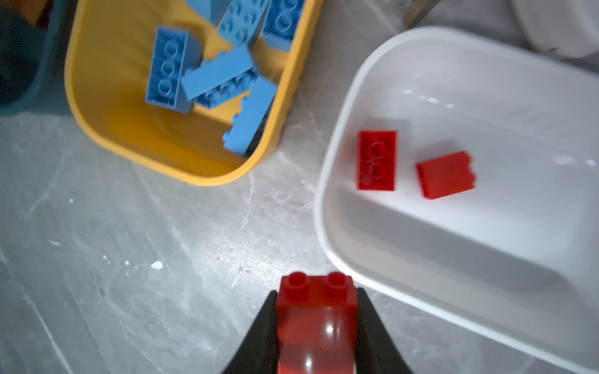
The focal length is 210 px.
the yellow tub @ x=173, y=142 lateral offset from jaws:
Left by 13.4 centimeters
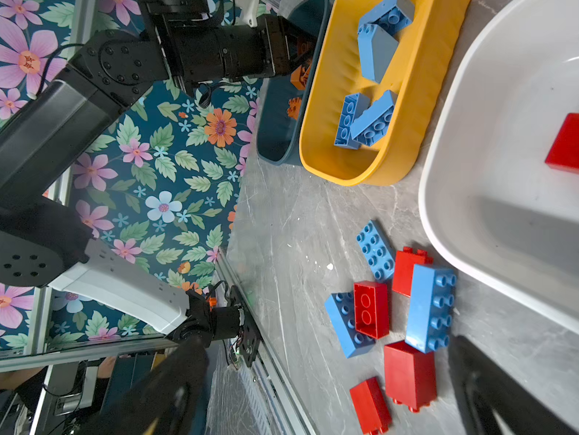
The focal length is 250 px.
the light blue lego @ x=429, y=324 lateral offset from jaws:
Right by 8.8 centimeters
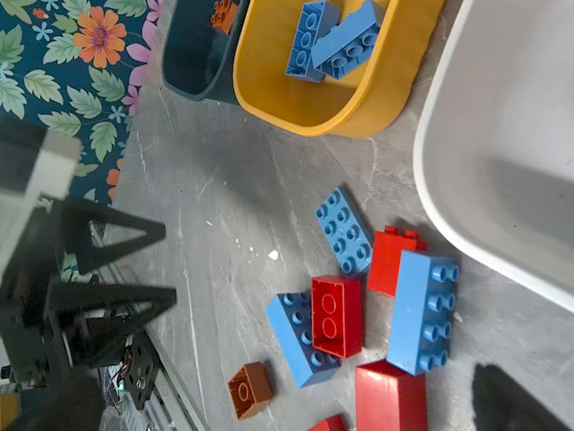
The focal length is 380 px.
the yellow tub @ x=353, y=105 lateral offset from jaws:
Right by 4.8 centimeters
